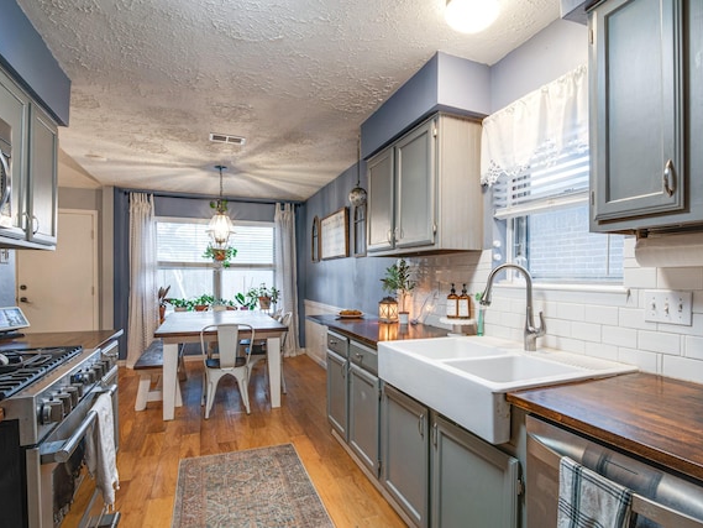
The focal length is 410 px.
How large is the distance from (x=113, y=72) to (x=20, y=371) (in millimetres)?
1728

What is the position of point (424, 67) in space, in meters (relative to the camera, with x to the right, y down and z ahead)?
(0.41, -1.11, 2.29)

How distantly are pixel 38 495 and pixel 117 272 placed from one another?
478cm

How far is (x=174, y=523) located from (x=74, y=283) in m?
4.44

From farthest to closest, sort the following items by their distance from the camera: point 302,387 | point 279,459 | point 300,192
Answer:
1. point 300,192
2. point 302,387
3. point 279,459

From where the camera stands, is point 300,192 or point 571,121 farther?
point 300,192

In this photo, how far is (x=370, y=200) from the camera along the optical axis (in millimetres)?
3026

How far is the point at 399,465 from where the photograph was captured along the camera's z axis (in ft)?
6.46

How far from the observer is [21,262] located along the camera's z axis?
5.26 meters

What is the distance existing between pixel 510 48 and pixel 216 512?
2.82 m

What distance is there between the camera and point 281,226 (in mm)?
6131

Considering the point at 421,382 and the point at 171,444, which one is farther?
the point at 171,444

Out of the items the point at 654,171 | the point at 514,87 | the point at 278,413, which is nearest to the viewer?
the point at 654,171

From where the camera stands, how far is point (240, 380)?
3.61 m

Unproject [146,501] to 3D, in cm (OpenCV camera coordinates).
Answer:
(-110, 128, 225)

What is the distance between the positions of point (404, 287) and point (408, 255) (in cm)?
26

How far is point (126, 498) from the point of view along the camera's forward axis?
2.27m

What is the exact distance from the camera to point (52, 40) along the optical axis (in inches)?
82.4

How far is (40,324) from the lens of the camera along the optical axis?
532 cm

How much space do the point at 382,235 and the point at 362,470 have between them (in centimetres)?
150

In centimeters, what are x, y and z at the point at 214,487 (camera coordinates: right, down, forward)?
(-78, 128, 237)

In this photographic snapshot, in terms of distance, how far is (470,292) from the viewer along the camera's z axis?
239 cm

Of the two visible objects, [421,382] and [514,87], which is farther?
[514,87]
